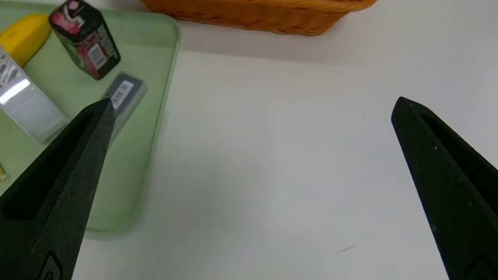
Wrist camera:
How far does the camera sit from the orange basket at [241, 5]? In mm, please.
Depth: 394 millimetres.
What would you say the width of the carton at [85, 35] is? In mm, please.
About 50 millimetres across.
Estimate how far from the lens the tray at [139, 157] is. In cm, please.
Roughly 37.6 centimetres.
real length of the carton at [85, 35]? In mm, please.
Looks like 84 millimetres.
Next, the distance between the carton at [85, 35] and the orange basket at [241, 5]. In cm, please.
Close to 16.6 centimetres.
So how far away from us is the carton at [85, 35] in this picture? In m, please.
Somewhere near 0.352 metres.
